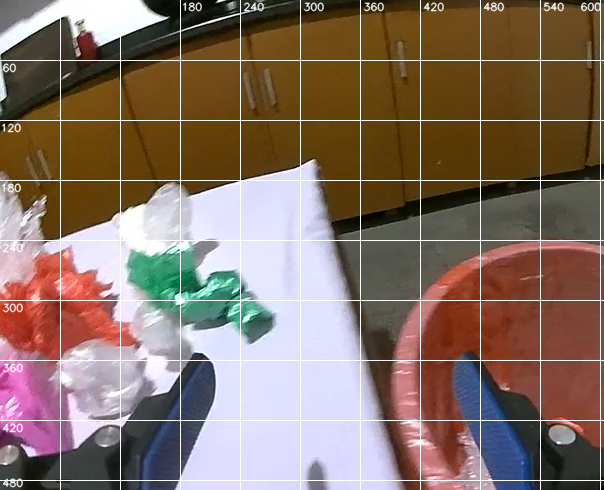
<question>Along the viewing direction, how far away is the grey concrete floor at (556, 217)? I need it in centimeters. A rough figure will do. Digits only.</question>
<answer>111</answer>
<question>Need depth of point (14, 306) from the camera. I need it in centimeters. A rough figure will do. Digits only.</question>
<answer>22</answer>
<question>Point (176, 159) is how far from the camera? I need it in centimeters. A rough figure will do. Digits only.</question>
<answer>110</answer>
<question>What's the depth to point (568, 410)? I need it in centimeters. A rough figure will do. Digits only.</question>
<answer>31</answer>
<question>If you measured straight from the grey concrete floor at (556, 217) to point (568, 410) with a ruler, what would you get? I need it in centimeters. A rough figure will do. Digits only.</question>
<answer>102</answer>
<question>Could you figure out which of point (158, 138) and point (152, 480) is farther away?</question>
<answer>point (158, 138)</answer>
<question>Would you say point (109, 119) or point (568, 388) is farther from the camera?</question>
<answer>point (109, 119)</answer>
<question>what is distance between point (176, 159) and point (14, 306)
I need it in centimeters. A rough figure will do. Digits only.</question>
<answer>94</answer>
